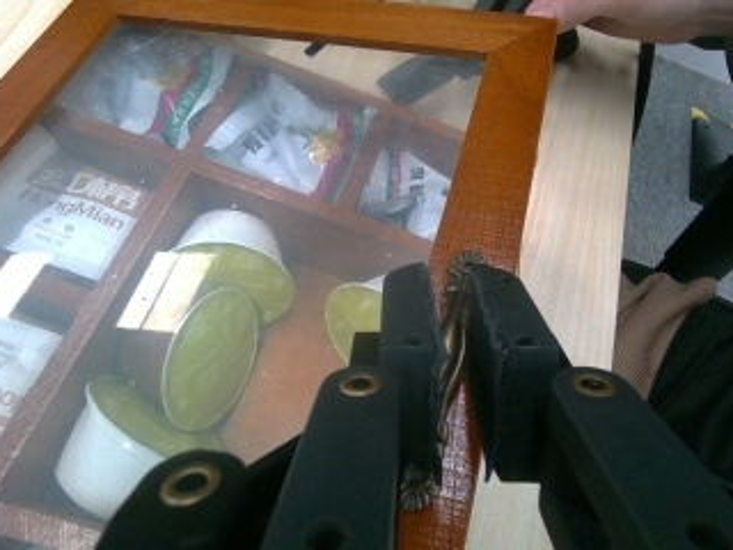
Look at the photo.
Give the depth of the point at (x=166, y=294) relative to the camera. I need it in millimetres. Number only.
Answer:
173
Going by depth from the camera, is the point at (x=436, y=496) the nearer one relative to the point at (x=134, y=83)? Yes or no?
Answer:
yes
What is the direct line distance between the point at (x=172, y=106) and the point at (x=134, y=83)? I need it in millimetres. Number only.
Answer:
24
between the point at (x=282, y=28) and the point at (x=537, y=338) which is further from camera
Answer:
point at (x=282, y=28)
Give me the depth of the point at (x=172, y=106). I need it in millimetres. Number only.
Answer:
213
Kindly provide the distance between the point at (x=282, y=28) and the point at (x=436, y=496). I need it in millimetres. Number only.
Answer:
205
